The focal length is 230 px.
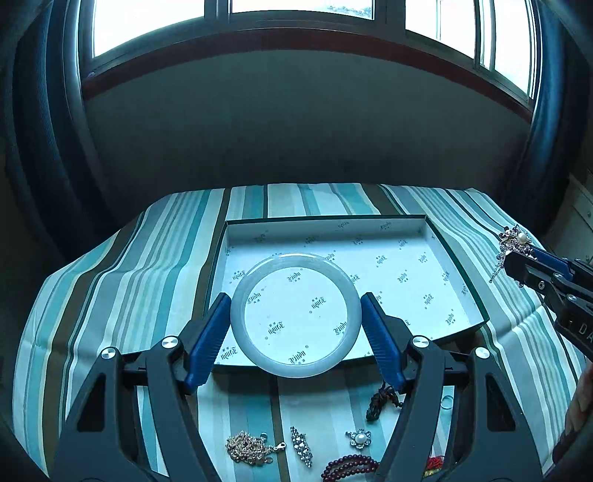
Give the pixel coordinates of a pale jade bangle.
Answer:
[237,315]

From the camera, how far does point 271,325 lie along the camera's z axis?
242mm

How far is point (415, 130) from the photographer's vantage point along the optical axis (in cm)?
65.2

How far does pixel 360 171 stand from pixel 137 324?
764mm

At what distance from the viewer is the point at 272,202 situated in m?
0.444

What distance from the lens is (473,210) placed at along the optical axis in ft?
1.535

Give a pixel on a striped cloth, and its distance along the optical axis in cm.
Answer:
(111, 282), 26.9 cm

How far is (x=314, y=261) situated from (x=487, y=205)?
66.8 centimetres

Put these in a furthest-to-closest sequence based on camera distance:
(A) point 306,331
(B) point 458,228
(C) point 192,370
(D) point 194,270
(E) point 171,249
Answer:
(B) point 458,228 > (E) point 171,249 > (D) point 194,270 > (A) point 306,331 > (C) point 192,370

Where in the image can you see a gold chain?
[250, 449]

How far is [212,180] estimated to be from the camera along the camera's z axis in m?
0.706

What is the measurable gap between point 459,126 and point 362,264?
79.3 centimetres

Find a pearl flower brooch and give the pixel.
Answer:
(358,439)

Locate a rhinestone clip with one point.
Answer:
(302,445)

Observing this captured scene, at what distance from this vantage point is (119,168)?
23.62 inches

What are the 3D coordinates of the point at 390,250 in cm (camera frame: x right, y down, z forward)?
(14.5, 1.6, 33.0)

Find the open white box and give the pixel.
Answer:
[408,267]

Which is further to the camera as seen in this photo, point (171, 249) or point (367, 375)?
point (171, 249)

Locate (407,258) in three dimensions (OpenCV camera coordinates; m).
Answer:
(0.170, 0.028, 0.318)

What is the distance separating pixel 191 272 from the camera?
298 millimetres

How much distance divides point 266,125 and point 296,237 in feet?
1.433

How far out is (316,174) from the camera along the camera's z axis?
2.436 feet

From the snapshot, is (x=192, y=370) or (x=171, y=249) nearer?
(x=192, y=370)
